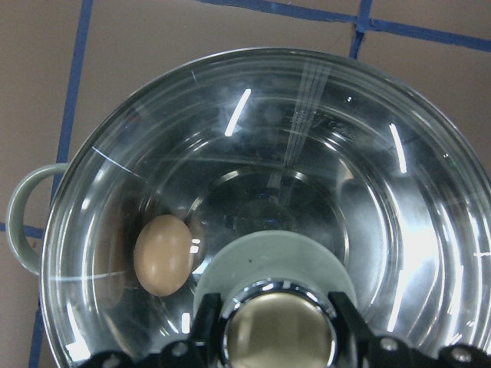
Query: How far should the jaws open to grab the brown egg at (163, 256), in inches? Digits only.
Result: 1.6
Query: How long is the brown egg at (163, 256) at its longest point, in inches? Digits only.
Result: 2.2
